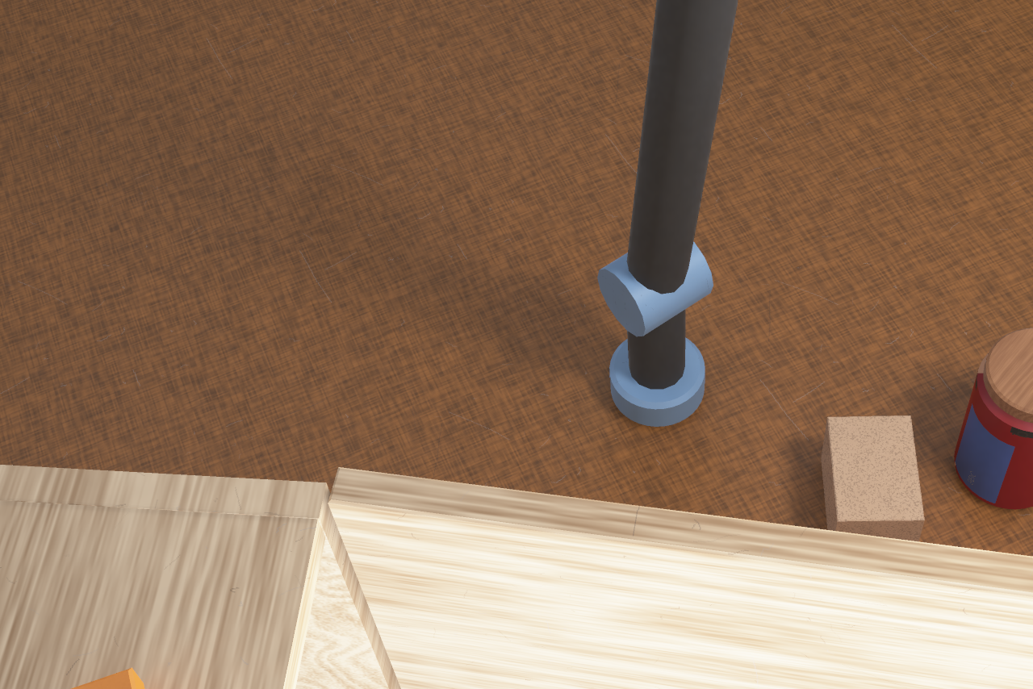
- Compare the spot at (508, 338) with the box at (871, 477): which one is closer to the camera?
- The box at (871, 477)
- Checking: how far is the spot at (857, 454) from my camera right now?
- 1.16 metres
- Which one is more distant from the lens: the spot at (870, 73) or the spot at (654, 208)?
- The spot at (870, 73)
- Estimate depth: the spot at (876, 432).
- 1.17 metres
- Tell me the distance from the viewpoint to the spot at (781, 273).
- 1.34 metres
